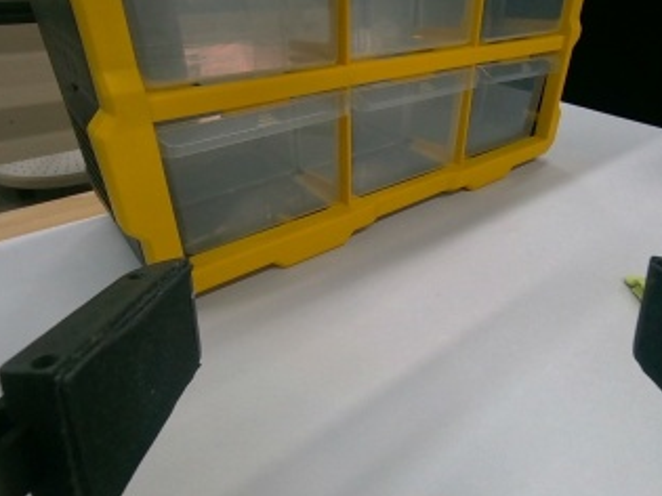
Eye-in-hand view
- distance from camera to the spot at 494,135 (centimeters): 40
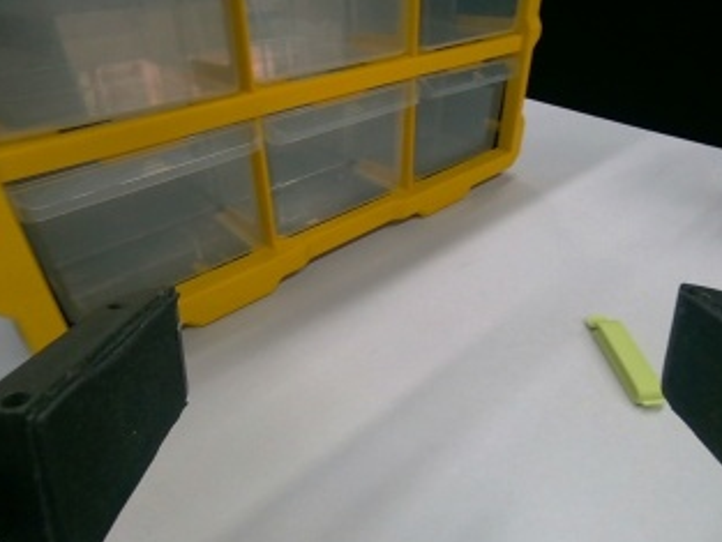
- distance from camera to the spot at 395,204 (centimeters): 36
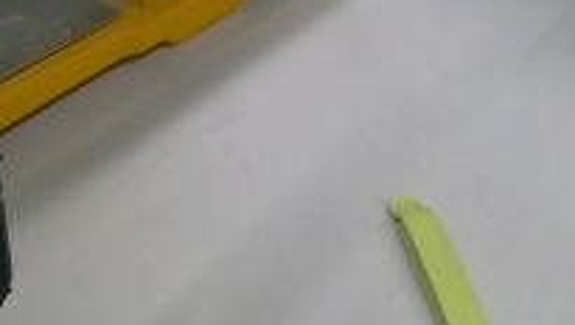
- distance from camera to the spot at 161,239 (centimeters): 23
